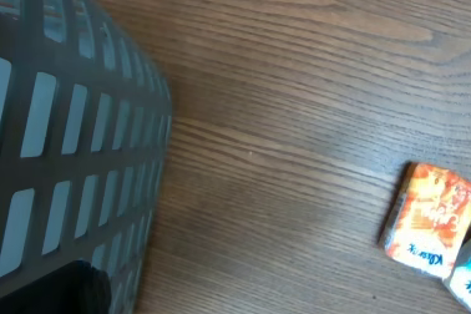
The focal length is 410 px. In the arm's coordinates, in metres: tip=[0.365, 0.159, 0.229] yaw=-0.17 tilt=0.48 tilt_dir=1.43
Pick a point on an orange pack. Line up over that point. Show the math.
Orange pack: pixel (434, 209)
Spot straight below the gripper: (297, 192)
Gap right in the picture ≈ 0.103 m
Gap up in the picture ≈ -0.010 m
Picture right, in the arm's axes = (cos(yaw), sin(yaw)) = (cos(-0.17), sin(-0.17)) = (0.986, -0.169)
Picture up, in the arm's axes = (-sin(yaw), cos(yaw)) = (0.169, 0.986)
Move = gap right × picture right + gap up × picture up = 0.103 × (0.986, -0.169) + (-0.010) × (0.169, 0.986) = (0.100, -0.027) m
New position = tip + move = (0.365, 0.159) + (0.100, -0.027) = (0.465, 0.132) m
Length of the move = √(0.100² + (-0.027)²) = 0.104 m
Lined up already (within 0.02 m)? 0.104 ≥ 0.02, so no
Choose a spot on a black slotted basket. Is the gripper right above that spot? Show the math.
Black slotted basket: pixel (35, 110)
Spot straight below the gripper: (297, 192)
Gap right in the picture ≈ -0.077 m
Gap up in the picture ≈ 0.044 m
Picture right, in the arm's axes = (cos(yaw), sin(yaw)) = (cos(-0.17), sin(-0.17)) = (0.986, -0.169)
Picture up, in the arm's axes = (-sin(yaw), cos(yaw)) = (0.169, 0.986)
Move = gap right × picture right + gap up × picture up = -0.077 × (0.986, -0.169) + 0.044 × (0.169, 0.986) = (-0.068, 0.056) m
New position = tip + move = (0.365, 0.159) + (-0.068, 0.056) = (0.297, 0.215) m
Length of the move = √((-0.068)² + 0.056²) = 0.088 m
Lined up (within 0.02 m)? 0.088 ≥ 0.02, so no
